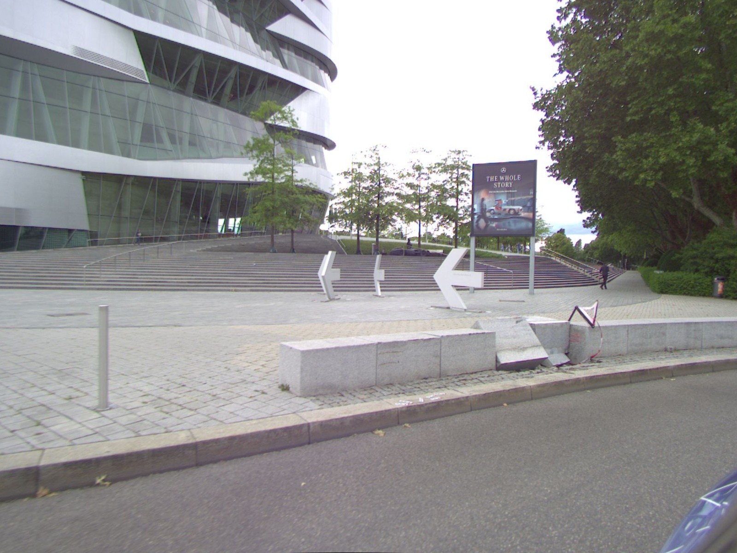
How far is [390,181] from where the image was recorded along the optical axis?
136 feet

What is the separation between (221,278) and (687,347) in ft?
69.8

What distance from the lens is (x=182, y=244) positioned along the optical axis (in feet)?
146

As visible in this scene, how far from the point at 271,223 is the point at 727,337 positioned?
34.9m

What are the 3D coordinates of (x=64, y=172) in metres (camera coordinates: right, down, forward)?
(-29.93, -9.83, 43.61)

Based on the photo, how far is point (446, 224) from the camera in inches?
1803

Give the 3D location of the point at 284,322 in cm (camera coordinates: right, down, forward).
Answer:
(-179, 94, 961)

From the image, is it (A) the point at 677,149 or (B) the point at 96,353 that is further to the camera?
(A) the point at 677,149

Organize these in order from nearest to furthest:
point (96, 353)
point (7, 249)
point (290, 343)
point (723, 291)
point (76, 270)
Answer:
point (96, 353) < point (290, 343) < point (723, 291) < point (76, 270) < point (7, 249)

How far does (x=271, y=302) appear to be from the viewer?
1495cm

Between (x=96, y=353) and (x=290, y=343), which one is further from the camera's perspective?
(x=290, y=343)

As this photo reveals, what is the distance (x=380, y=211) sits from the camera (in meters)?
38.5

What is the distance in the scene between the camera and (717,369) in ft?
25.1

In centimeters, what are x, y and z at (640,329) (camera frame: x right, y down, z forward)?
(458, 86, 793)

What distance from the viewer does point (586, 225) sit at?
48185 millimetres

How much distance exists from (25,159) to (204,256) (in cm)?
2232

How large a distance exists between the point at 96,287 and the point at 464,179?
33.7 meters

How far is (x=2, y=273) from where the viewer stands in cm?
2443

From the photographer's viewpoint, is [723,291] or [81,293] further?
[723,291]

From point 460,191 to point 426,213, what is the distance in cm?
410

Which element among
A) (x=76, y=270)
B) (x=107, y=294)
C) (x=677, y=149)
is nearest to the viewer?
(x=107, y=294)

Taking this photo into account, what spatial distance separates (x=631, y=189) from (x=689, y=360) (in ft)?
131

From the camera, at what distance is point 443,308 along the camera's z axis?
13.5m
